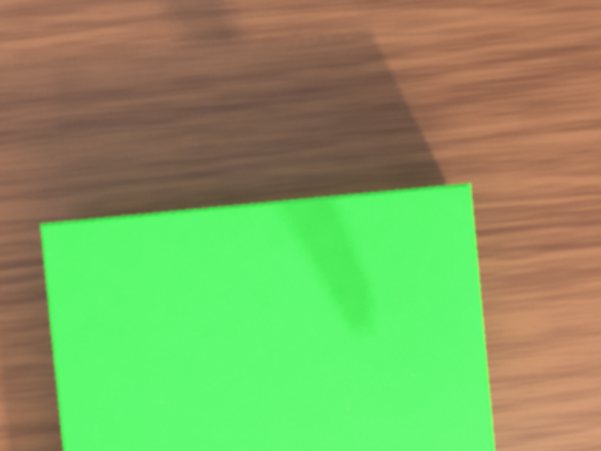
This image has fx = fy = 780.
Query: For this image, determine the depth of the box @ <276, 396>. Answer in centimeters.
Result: Along the camera's viewing axis, the box @ <276, 396> is 17.0 cm out.
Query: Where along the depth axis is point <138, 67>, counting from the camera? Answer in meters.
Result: The estimated depth of point <138, 67> from the camera is 0.192 m.
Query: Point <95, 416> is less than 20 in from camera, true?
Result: yes
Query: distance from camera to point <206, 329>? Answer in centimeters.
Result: Point <206, 329> is at a depth of 17.0 cm.
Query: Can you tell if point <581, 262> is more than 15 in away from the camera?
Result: no
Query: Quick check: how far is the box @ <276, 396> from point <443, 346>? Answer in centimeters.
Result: Going straight from the box @ <276, 396> to point <443, 346> covers 3.8 cm.
